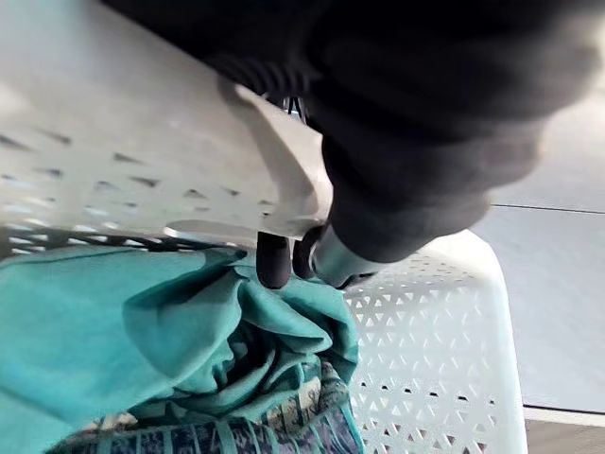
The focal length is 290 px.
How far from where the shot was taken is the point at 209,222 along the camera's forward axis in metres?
0.087

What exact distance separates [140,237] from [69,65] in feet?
0.223

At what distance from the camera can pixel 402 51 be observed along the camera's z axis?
3.4cm

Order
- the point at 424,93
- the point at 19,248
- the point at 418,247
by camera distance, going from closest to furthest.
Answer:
the point at 424,93 < the point at 418,247 < the point at 19,248

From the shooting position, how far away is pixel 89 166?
57 millimetres

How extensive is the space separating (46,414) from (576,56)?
14.6 centimetres

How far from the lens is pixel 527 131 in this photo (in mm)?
40

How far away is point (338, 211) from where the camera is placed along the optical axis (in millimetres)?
64

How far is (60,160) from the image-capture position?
54 mm

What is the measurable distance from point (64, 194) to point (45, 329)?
5.3cm

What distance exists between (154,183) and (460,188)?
6.2 centimetres

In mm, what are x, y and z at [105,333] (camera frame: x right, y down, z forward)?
(-73, 35, 103)

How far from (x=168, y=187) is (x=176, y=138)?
0.056ft

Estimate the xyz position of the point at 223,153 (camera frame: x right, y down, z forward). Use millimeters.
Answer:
(-17, -16, 57)

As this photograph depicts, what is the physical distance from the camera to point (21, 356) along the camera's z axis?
0.085 meters

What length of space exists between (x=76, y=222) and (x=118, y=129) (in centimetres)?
5.0

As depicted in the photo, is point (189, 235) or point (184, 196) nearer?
point (184, 196)

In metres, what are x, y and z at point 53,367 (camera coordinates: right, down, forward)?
(-0.082, 0.042, 0.091)

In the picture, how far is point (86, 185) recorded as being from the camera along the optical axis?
6.3cm

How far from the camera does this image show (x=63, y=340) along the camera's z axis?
0.307ft

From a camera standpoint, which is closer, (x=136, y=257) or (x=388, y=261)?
(x=388, y=261)

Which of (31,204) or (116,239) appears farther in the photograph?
(116,239)

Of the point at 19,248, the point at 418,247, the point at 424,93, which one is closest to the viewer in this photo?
the point at 424,93
